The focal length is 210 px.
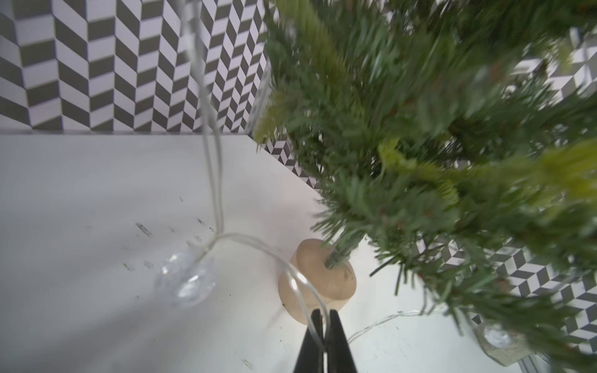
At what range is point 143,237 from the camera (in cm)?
21.7

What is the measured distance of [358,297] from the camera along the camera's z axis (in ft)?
1.02

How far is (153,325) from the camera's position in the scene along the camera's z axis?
0.548 ft

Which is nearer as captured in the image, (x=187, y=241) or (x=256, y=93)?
(x=187, y=241)

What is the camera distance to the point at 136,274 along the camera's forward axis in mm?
188

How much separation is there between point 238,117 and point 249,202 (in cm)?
27.1

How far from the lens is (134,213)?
0.764 ft

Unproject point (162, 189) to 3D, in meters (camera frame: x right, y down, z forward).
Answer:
(-0.190, -0.001, 0.279)

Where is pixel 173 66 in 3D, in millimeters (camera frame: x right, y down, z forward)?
(-204, -178, 323)

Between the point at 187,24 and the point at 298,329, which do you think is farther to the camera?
the point at 187,24

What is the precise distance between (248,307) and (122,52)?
1.084 ft

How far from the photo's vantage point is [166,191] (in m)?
0.28

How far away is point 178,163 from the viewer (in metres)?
0.34

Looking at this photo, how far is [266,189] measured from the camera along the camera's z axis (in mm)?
409

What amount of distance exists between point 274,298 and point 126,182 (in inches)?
8.89

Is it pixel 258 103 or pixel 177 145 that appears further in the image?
pixel 258 103

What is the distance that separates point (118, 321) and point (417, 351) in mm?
346

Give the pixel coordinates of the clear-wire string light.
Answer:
(213, 180)
